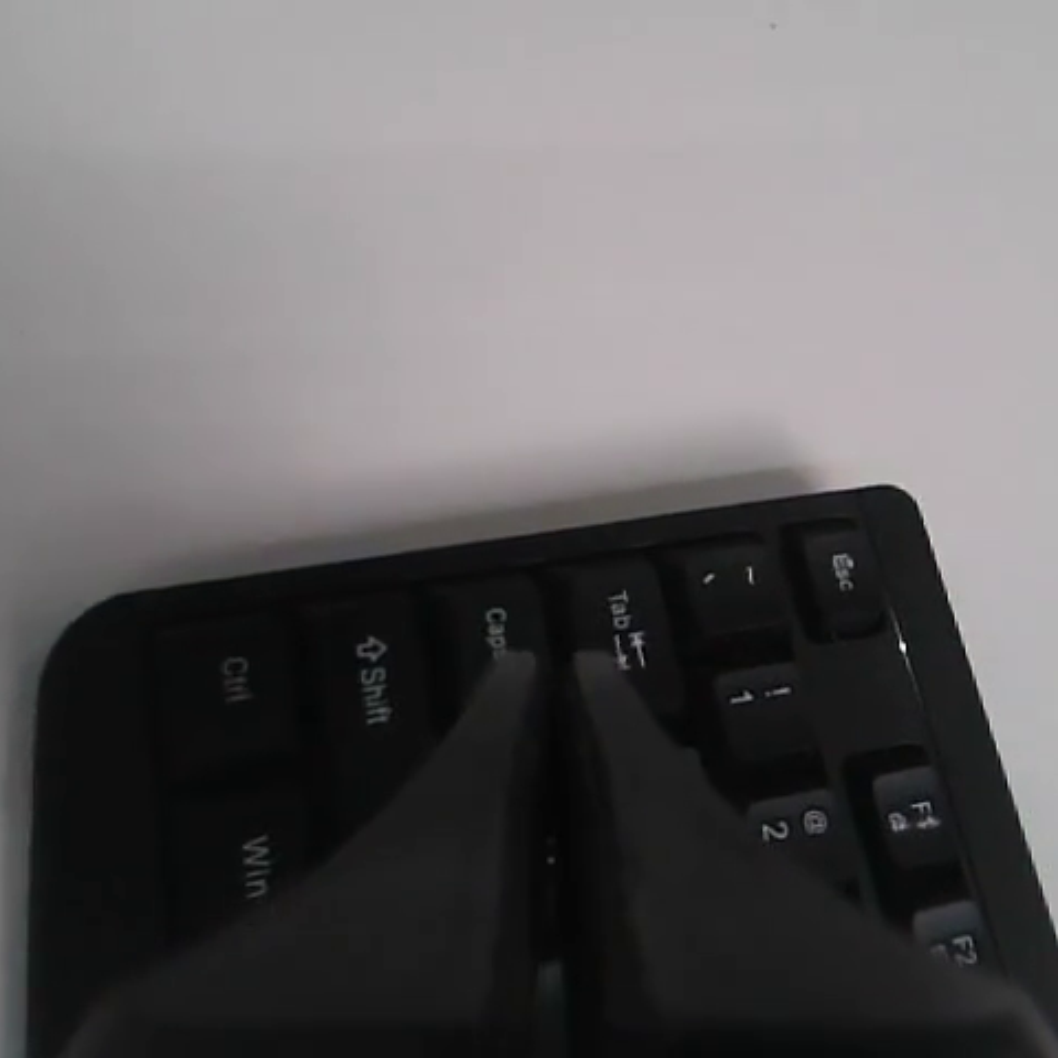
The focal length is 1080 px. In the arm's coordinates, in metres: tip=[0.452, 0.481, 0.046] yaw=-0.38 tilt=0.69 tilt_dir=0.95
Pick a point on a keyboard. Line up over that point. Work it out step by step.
Keyboard: at (230, 726)
Where the gripper would land: (475, 802)
Offset right in the image ≈ -0.037 m
Offset up in the image ≈ 0.009 m
Image right, in the arm's axes = (cos(yaw), sin(yaw)) = (cos(-0.38), sin(-0.38)) = (0.929, -0.371)
Image up, in the arm's axes = (-sin(yaw), cos(yaw)) = (0.371, 0.929)
Move = offset right × image right + offset up × image up = -0.037 × (0.929, -0.371) + 0.009 × (0.371, 0.929) = (-0.031, 0.022) m
New position = tip + move = (0.452, 0.481) + (-0.031, 0.022) = (0.421, 0.503) m
Length of the move = √((-0.031)² + 0.022²) = 0.038 m
Lined up before the move (within 0.02 m)? 0.038 ≥ 0.02, so no
